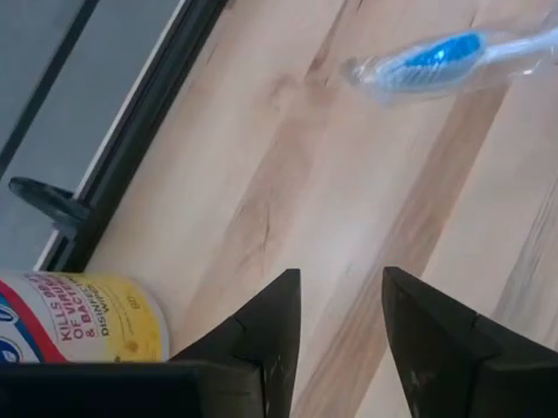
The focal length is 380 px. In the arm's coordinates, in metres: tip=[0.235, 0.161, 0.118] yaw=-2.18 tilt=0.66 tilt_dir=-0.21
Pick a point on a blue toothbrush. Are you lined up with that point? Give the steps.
Blue toothbrush: pixel (433, 67)
Where the gripper would land, going straight down: (389, 295)
Error right in the picture ≈ 0.029 m
Error up in the picture ≈ 0.057 m
Picture right, in the arm's axes = (cos(yaw), sin(yaw)) = (cos(-2.18), sin(-2.18)) = (-0.572, -0.820)
Picture up, in the arm's axes = (-sin(yaw), cos(yaw)) = (0.820, -0.572)
Move = error right × picture right + error up × picture up = 0.029 × (-0.572, -0.820) + 0.057 × (0.820, -0.572) = (0.030, -0.056) m
Target = tip + move = (0.235, 0.161) + (0.030, -0.056) = (0.265, 0.105) m
Length of the move = √(0.030² + (-0.056)²) = 0.064 m
Lined up (within 0.02 m)? 0.064 ≥ 0.02, so no
